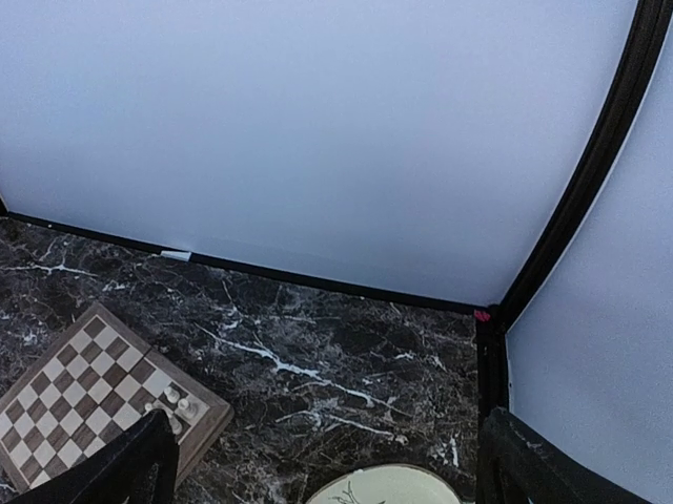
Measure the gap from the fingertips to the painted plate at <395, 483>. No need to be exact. around 34 cm
